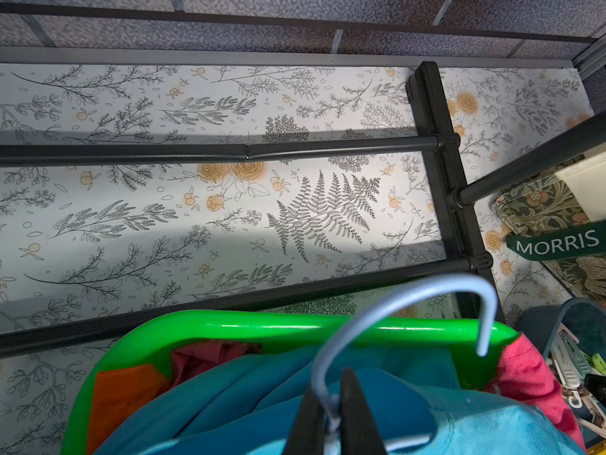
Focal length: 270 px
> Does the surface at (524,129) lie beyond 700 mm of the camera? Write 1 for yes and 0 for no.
0
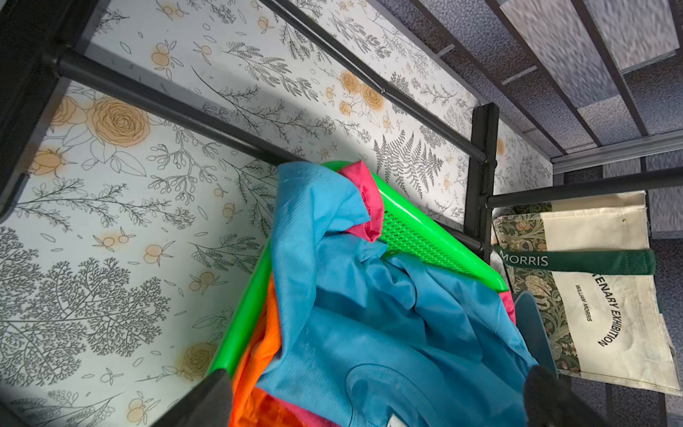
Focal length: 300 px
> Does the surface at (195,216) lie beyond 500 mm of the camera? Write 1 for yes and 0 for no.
0
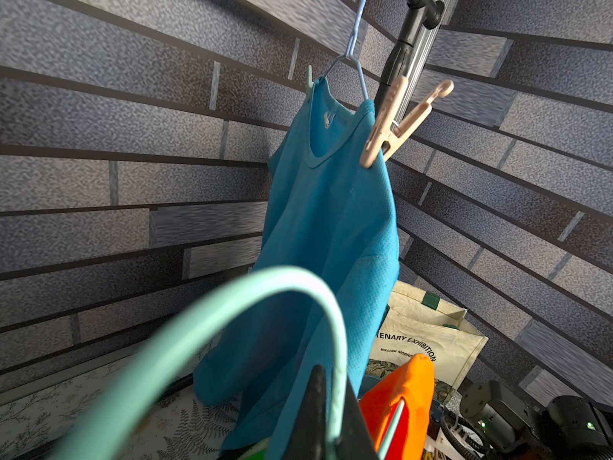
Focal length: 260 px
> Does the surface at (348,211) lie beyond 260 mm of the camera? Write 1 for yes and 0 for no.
0
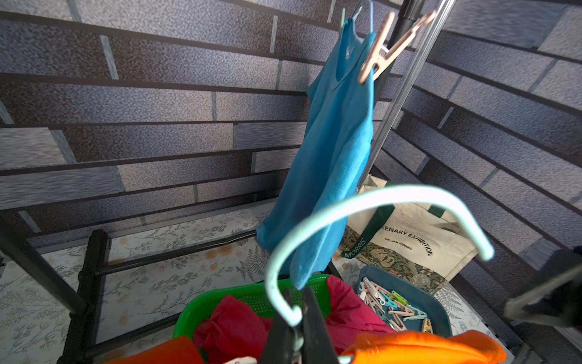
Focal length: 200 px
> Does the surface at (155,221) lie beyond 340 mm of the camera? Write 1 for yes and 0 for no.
1
